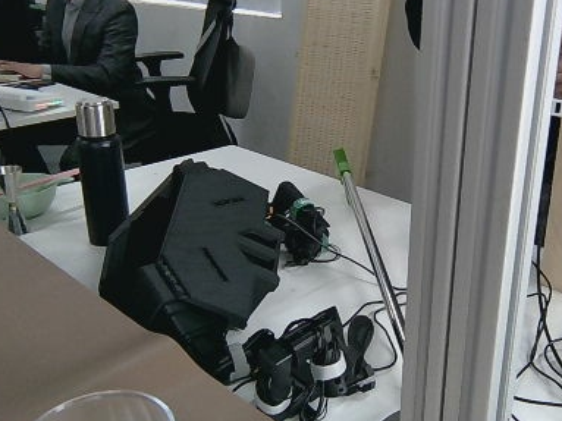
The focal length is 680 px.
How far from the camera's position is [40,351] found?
70.8cm

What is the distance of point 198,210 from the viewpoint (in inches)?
34.55

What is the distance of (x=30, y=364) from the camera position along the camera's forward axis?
2.254ft

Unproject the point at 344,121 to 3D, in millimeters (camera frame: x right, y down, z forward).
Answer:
(256, -363, 2740)

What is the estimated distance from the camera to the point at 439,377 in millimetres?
384

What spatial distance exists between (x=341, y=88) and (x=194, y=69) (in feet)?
2.25

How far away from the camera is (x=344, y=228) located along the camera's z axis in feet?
3.98

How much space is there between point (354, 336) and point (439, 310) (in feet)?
1.54

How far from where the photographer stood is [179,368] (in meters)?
0.67

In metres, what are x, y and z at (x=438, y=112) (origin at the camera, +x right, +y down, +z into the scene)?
(0.079, -0.050, 0.337)

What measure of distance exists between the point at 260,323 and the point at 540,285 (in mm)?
419

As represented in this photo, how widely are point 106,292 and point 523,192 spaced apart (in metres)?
0.61

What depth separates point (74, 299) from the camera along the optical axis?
806 mm

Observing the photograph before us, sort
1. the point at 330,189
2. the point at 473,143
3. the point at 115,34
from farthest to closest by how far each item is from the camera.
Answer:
the point at 115,34 > the point at 330,189 > the point at 473,143

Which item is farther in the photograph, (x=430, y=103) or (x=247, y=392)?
(x=247, y=392)

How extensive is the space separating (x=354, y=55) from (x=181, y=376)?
7.078 feet

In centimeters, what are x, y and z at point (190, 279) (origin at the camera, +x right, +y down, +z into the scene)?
(-10.3, 7.9, 79.3)

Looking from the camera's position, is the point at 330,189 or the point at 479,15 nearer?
the point at 479,15

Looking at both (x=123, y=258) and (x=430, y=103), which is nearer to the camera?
(x=430, y=103)

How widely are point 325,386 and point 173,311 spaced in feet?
0.62

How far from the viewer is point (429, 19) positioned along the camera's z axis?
32.5 centimetres

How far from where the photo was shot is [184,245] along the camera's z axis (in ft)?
2.70

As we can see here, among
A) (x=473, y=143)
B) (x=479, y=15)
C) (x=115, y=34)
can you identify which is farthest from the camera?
(x=115, y=34)
